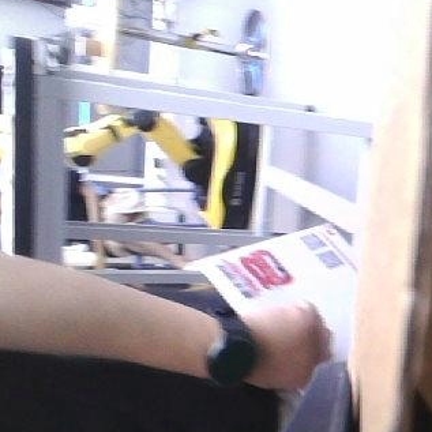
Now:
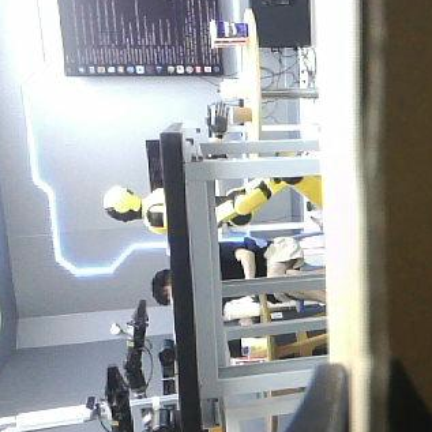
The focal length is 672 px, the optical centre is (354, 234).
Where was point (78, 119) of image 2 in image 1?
out of view
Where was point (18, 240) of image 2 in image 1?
out of view
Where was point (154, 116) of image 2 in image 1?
out of view
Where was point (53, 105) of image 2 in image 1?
out of view
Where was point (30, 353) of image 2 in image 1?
out of view
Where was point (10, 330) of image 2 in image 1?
out of view
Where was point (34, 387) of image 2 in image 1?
out of view
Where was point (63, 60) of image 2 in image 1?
out of view
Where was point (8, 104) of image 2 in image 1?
out of view
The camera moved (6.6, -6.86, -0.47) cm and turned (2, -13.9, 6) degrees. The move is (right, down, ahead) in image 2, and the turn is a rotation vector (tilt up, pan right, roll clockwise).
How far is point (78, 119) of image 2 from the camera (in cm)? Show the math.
Same point in image 1: out of view, so can't triangulate
Depth by eye ≈ 500.1 cm
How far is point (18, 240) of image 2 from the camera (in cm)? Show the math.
Same point in image 1: out of view, so can't triangulate
Depth by eye ≈ 509.2 cm
